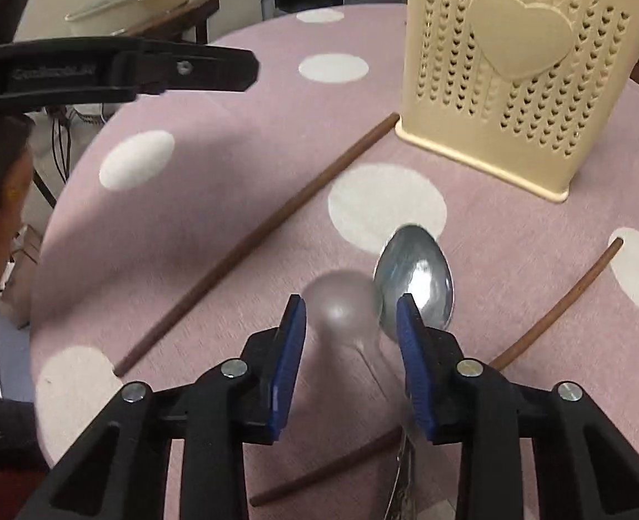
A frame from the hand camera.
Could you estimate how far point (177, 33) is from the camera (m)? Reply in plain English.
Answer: From where the picture was taken, point (177, 33) is about 0.452 meters away.
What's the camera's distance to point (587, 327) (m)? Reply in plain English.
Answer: The estimated depth of point (587, 327) from the camera is 0.138 meters.
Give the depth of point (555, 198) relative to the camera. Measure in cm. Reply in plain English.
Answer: Measured from the camera, point (555, 198) is 18.4 centimeters away.
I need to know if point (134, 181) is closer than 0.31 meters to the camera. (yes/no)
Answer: Yes
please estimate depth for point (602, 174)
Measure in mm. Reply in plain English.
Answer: Relative to the camera, point (602, 174) sits at a depth of 200 millimeters.
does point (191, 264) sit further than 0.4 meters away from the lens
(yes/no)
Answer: No
